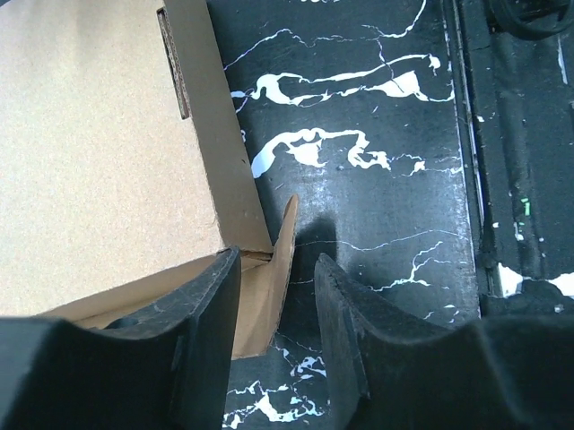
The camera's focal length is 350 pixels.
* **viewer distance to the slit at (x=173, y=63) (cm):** 15.8
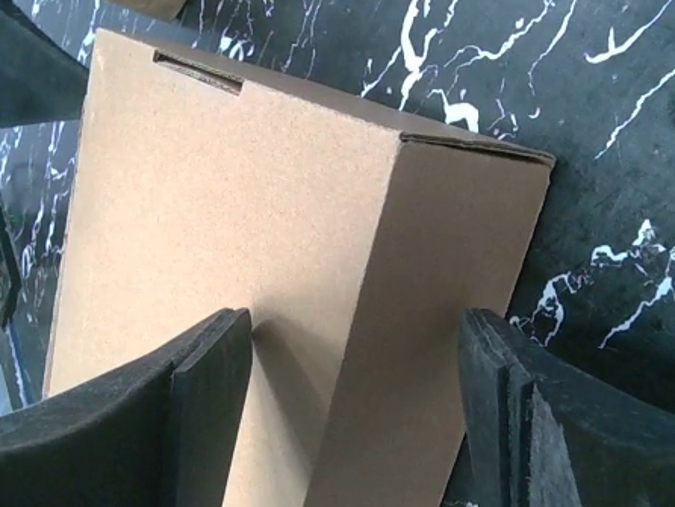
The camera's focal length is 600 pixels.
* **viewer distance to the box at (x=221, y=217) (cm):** 16.9
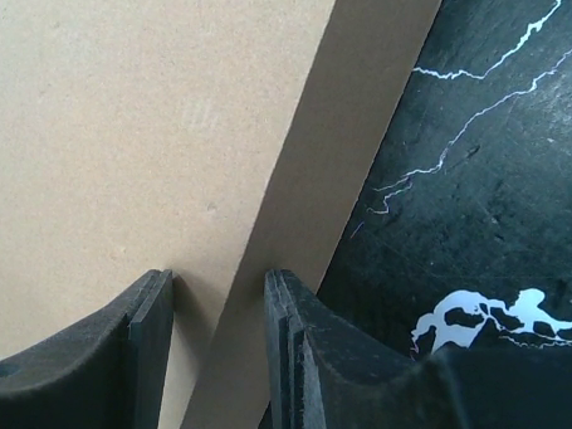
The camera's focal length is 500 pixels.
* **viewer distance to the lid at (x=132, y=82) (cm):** 15.1
